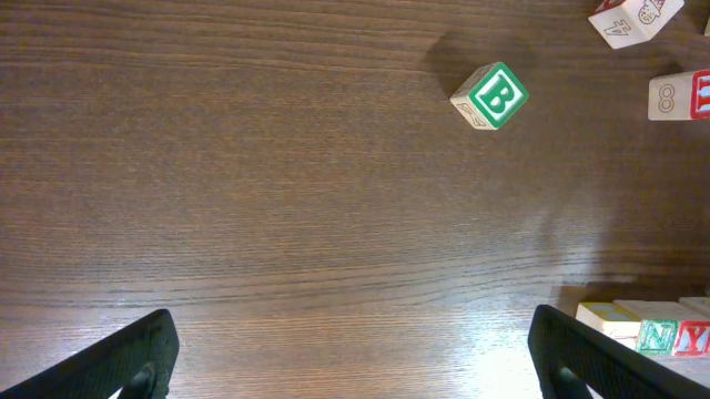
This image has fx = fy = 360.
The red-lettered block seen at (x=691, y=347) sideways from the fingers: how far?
25.8 centimetres to the right
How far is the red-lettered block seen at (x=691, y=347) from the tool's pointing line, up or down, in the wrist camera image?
15.0 centimetres down
